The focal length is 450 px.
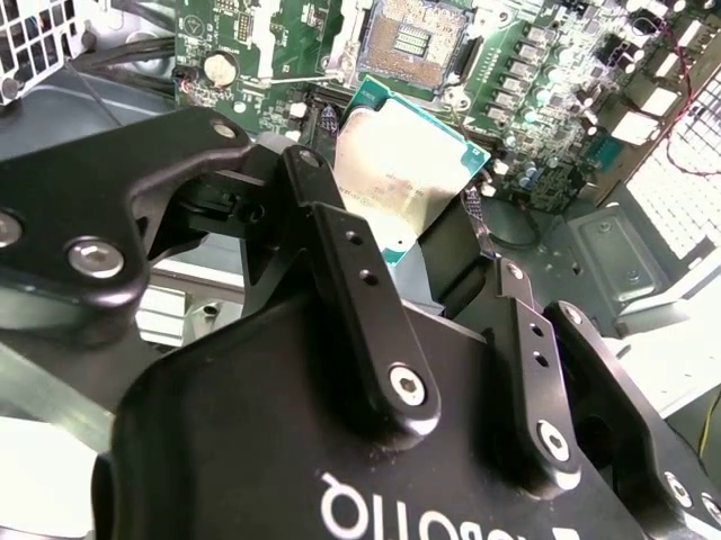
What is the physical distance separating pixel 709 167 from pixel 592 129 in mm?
77

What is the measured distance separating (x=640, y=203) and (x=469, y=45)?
14.8cm

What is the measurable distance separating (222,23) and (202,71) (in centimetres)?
3.5

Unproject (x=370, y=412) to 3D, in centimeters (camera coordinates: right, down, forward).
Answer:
(0.2, 2.0, 6.3)

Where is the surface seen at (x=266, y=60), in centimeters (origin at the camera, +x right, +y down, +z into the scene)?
(-5.9, -13.4, 28.6)

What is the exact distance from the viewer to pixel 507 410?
0.080 metres

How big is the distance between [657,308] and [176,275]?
249 mm

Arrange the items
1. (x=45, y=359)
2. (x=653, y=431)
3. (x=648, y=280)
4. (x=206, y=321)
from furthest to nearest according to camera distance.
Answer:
(x=206, y=321)
(x=648, y=280)
(x=653, y=431)
(x=45, y=359)

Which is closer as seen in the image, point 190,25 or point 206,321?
point 190,25

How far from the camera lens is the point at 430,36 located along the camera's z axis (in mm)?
270

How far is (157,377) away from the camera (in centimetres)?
6.0

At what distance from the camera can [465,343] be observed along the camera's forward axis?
94 mm

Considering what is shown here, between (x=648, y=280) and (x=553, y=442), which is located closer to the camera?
(x=553, y=442)

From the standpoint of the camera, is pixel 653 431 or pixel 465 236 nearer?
pixel 653 431

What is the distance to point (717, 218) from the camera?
23.1cm

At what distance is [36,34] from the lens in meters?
0.245

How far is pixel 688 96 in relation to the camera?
0.259 m

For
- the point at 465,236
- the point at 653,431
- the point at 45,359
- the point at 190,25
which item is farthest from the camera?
the point at 190,25

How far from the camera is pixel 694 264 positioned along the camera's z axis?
0.769 feet

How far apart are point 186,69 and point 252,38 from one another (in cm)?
4.9

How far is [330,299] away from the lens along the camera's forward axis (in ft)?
0.260

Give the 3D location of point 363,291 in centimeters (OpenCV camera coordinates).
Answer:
(0.1, 0.4, 8.0)

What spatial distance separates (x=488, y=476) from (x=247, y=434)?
1.53 inches
